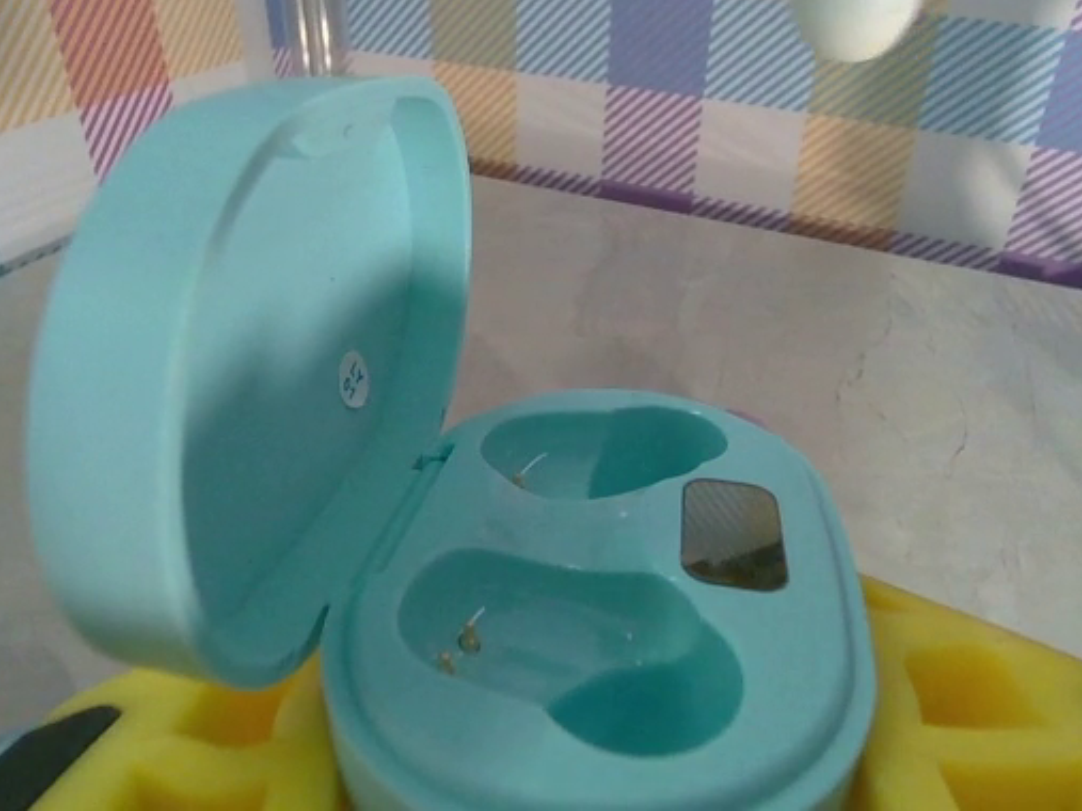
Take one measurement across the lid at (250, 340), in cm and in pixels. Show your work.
Real size ≈ 4.0 cm
Endpoints: (179, 671), (306, 80)
Size in the image = √((306 − 179)² + (671 − 80)²) = 604 px
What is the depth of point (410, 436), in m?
0.09
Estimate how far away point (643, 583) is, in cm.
6.3
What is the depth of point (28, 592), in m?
0.32
